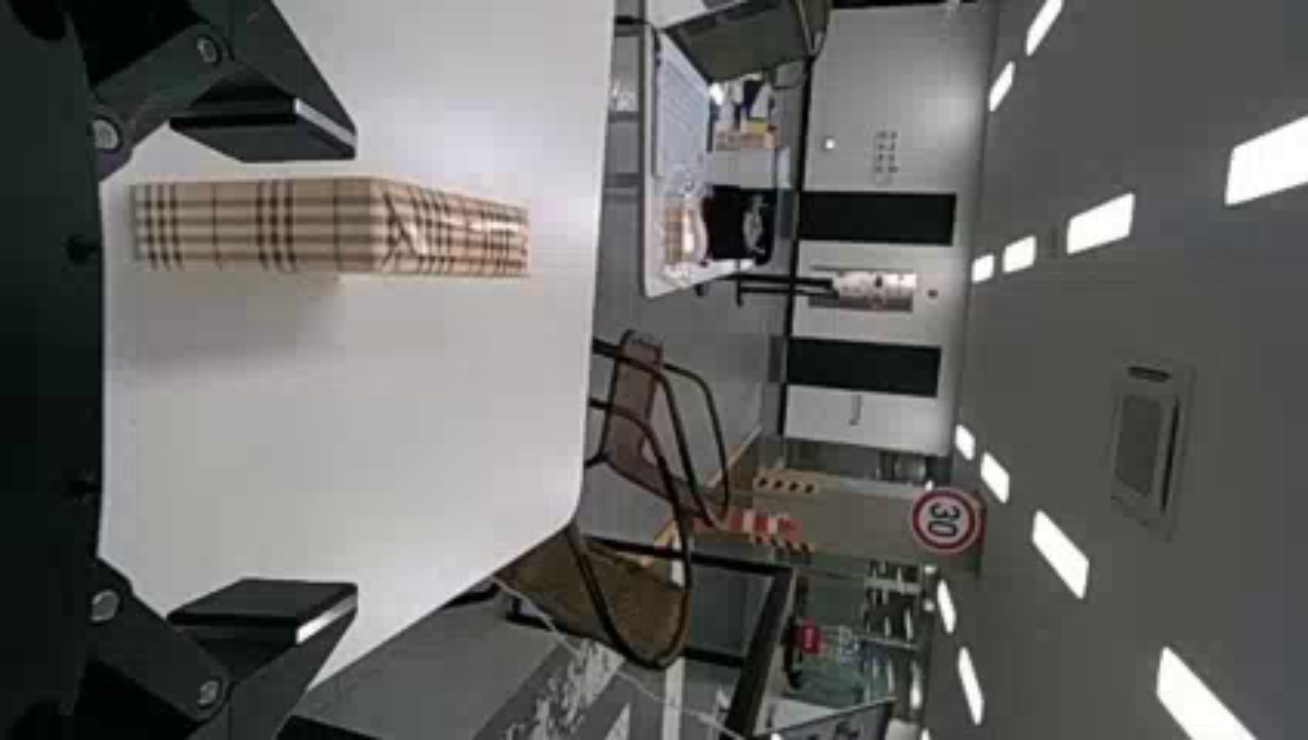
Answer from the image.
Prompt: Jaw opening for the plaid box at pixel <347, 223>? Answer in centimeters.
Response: Maybe 2.8 centimeters.

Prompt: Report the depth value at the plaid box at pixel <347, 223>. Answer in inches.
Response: The depth is 8.3 inches.

